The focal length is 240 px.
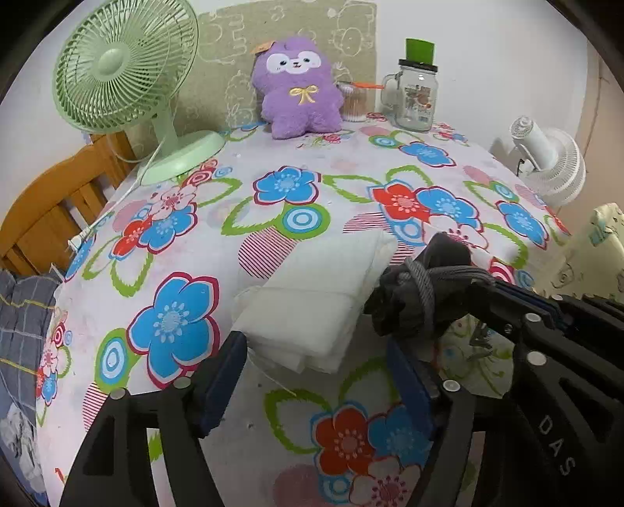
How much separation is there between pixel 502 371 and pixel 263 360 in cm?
15.6

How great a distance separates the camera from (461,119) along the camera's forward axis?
46.6 centimetres

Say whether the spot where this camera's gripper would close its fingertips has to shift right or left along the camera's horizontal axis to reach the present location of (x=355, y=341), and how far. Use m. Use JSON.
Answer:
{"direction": "right", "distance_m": 0.024}

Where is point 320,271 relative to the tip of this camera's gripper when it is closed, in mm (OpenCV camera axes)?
(3, -36, 4)

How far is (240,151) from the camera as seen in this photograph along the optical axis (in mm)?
321

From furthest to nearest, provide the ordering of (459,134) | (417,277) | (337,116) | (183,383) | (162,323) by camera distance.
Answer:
(459,134) → (337,116) → (162,323) → (417,277) → (183,383)

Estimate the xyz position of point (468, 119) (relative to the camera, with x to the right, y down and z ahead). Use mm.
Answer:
(430, -428, 465)

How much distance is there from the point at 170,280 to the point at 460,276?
20.4 cm

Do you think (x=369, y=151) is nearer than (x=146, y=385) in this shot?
No

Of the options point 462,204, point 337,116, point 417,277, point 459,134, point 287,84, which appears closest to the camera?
point 417,277

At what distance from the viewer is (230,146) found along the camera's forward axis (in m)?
0.34

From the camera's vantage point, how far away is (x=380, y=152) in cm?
29.1

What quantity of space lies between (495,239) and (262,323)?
0.22m

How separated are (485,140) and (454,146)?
1.311 ft

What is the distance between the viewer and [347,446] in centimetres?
10.0

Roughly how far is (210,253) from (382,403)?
0.17m

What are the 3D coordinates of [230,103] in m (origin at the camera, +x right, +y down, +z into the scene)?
(-0.170, -0.341, 0.375)

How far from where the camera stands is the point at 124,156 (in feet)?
1.14

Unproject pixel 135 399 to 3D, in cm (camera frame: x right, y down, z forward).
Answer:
(-6.8, 4.8, 6.2)

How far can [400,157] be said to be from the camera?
282 millimetres

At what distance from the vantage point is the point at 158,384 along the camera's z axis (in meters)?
0.12

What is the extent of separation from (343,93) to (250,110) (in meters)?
0.19

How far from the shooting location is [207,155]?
0.32 meters

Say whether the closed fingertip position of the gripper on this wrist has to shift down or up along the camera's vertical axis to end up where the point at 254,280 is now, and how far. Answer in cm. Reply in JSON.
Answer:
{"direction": "up", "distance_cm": 2.9}

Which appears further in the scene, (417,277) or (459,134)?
(459,134)

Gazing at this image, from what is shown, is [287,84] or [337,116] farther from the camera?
[337,116]

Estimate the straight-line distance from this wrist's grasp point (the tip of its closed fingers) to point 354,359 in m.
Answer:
0.03
